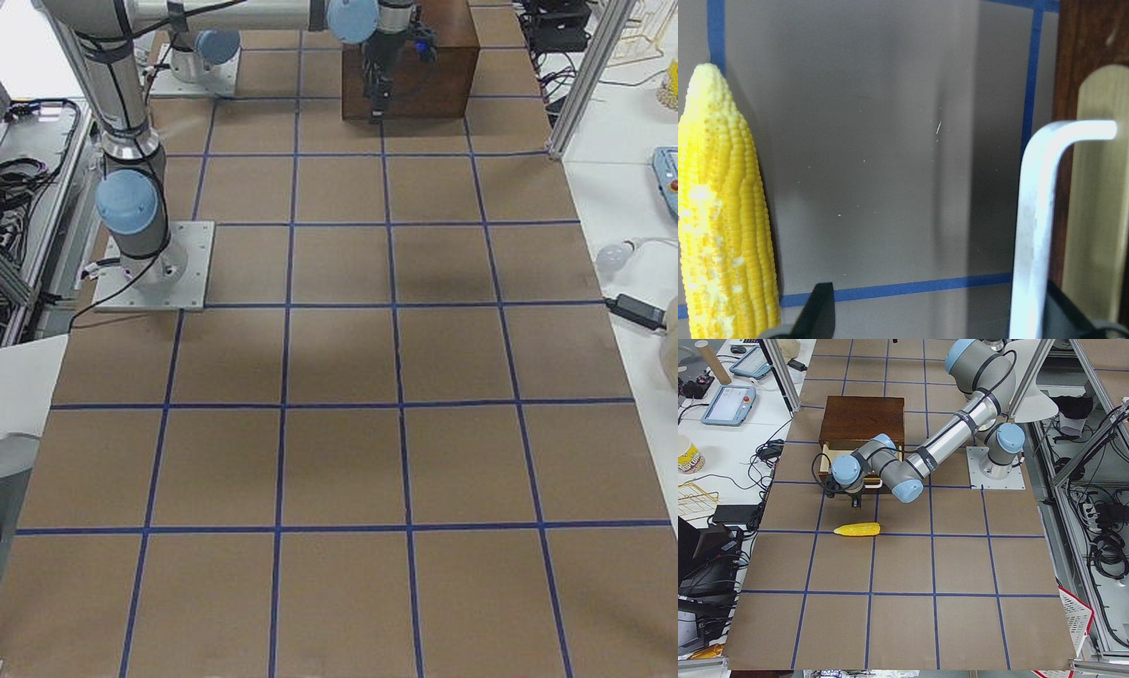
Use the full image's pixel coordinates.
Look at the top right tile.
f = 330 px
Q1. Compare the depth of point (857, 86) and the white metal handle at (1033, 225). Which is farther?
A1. Point (857, 86), it's more distant.

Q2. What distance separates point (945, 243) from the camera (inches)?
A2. It's about 11.0 inches away.

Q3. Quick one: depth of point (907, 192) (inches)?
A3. Somewhere near 10.4 inches.

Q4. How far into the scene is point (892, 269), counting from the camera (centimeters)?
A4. Point (892, 269) sits about 26.8 centimeters away.

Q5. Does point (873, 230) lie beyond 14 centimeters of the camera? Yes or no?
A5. Yes.

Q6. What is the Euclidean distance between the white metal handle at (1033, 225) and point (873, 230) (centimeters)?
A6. It's about 15.6 centimeters.

